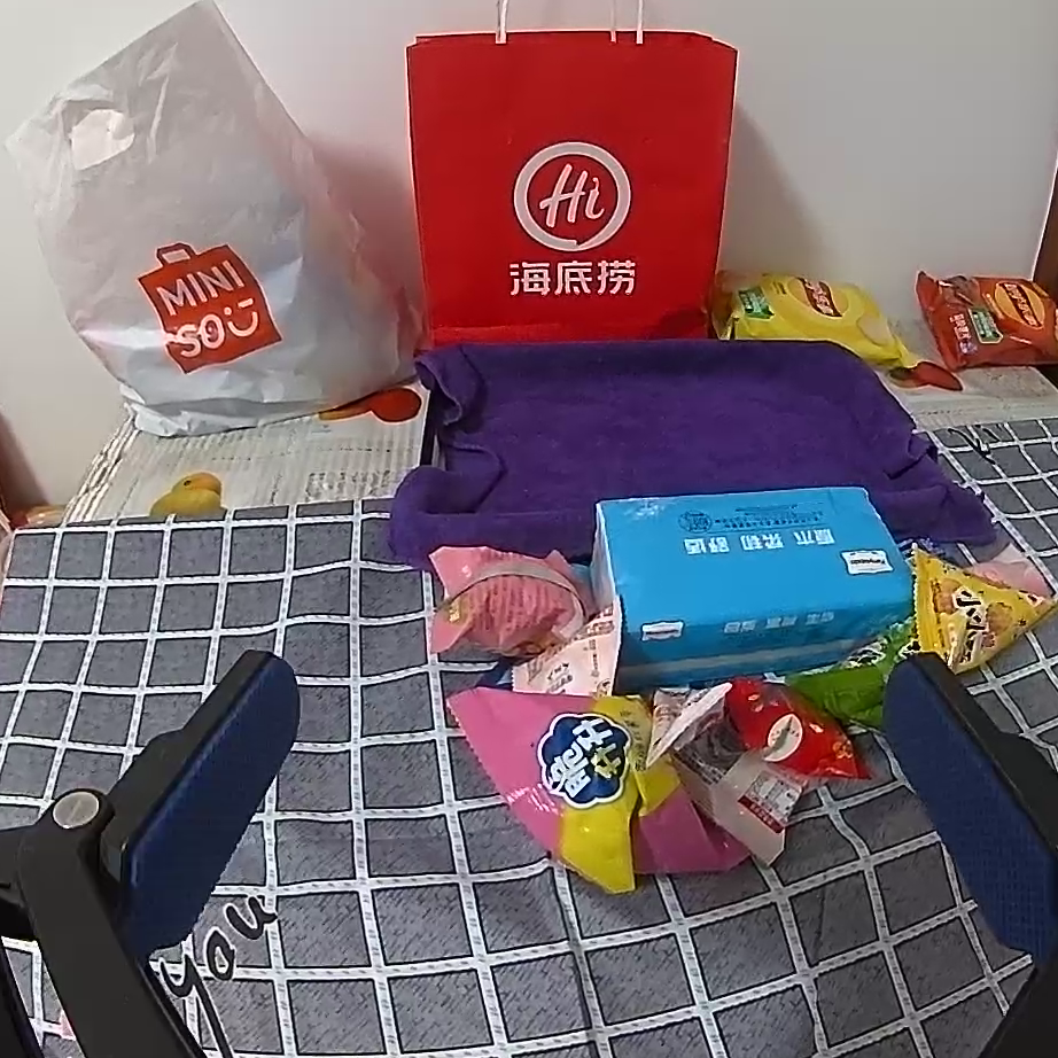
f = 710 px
Input: In a swap of the blue tissue pack and the pink snack packet seen at <506, 604>, is the blue tissue pack's trip across the image toward the left or right?
A: left
B: right
Output: A
Input: Measuring x from the photo's centre, increasing to the left, is the blue tissue pack's horizontal error positive or negative?
A: positive
B: negative
Output: B
